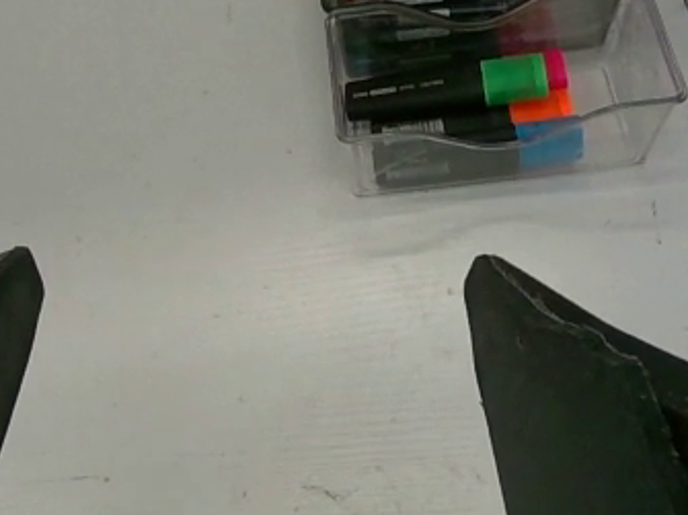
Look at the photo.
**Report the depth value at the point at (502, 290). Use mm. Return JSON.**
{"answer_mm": 133}

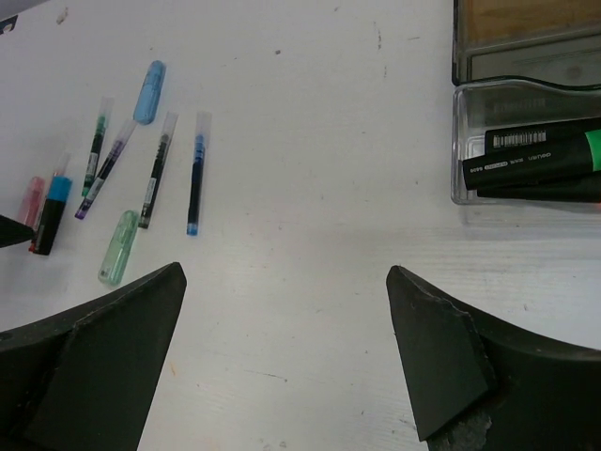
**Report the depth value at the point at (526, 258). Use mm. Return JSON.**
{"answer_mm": 254}

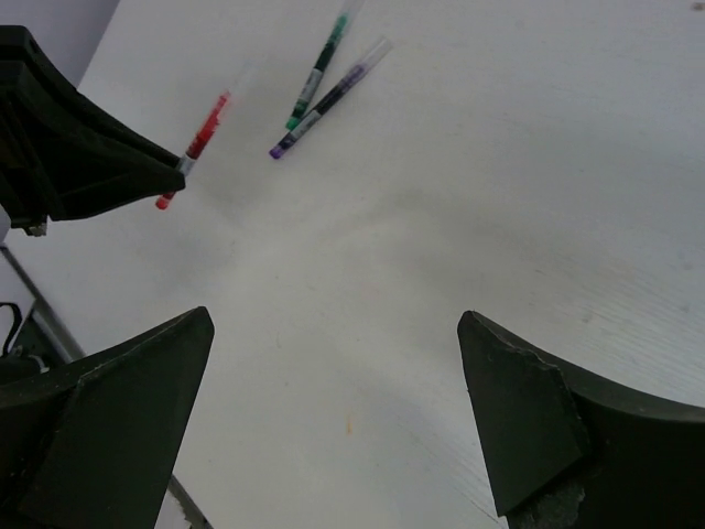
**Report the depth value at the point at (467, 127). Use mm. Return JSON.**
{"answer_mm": 311}

